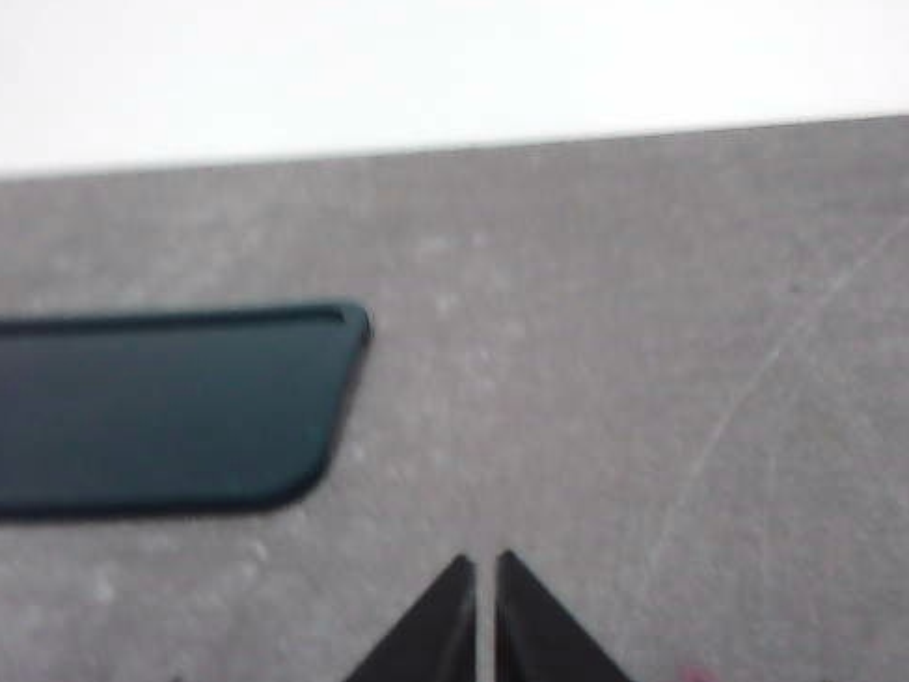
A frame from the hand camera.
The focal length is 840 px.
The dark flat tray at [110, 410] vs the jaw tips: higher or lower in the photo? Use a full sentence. The dark flat tray at [110, 410] is higher in the photo.
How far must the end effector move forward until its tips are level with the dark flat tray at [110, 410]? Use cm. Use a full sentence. The along-axis distance from the fingertips to the dark flat tray at [110, 410] works out to 25.6 cm.
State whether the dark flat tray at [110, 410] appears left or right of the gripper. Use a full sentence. To reach the dark flat tray at [110, 410], the hand has to go left.
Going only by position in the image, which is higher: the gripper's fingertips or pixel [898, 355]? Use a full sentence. Pixel [898, 355] is higher in the image.
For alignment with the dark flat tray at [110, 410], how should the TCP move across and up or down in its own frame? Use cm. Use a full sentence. Aligning the claw with the dark flat tray at [110, 410] in gripper coordinates takes 17.2 cm to the left and 8.3 cm down.
